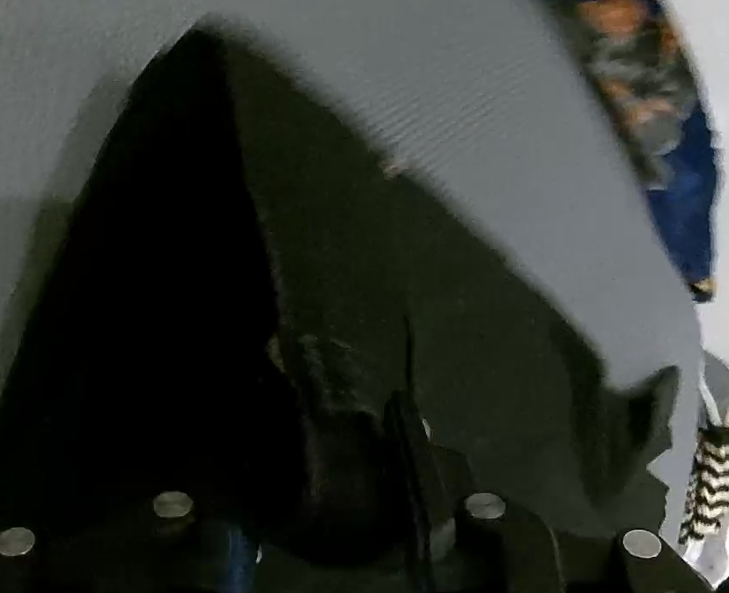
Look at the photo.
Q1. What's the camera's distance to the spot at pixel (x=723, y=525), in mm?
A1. About 1001 mm

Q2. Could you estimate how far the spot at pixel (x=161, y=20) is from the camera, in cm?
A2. About 17.3 cm

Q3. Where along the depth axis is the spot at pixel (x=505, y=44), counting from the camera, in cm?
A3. About 37.9 cm

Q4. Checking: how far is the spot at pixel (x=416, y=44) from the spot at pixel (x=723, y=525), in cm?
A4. About 133.9 cm

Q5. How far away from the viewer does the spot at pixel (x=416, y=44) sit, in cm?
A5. About 28.8 cm

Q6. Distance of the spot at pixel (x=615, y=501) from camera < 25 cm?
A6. No

